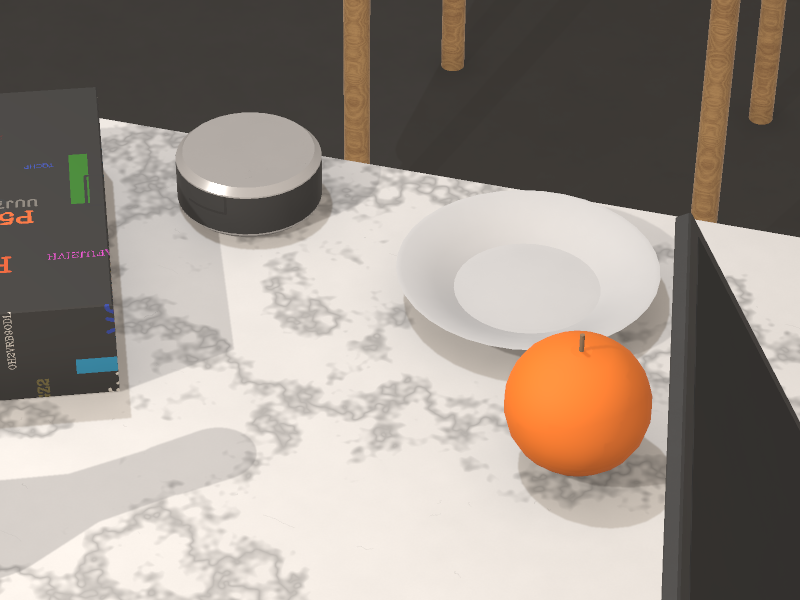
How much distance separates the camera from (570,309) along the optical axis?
1.402 m

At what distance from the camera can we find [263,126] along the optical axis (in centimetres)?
148.7

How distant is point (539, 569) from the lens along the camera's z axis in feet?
4.084

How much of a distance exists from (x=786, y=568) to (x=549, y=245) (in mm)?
369

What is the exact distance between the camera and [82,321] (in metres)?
1.316

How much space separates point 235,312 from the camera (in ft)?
4.606

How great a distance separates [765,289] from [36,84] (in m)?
1.756

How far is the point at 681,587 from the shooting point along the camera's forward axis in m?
0.972

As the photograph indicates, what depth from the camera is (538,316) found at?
1.397 m

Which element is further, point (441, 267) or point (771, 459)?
point (441, 267)

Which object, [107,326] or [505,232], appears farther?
[505,232]

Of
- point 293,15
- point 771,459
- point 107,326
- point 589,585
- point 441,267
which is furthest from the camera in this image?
point 293,15

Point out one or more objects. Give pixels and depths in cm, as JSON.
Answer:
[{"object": "can", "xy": [249, 174], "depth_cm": 144.8}]

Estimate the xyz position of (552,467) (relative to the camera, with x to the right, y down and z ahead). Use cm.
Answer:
(7.7, 8.5, 127.6)

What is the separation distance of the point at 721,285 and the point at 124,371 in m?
0.357

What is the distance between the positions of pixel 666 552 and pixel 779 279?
469 mm

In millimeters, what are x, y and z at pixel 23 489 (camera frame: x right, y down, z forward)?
(-192, 97, 1288)

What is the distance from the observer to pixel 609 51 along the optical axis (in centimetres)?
310.7
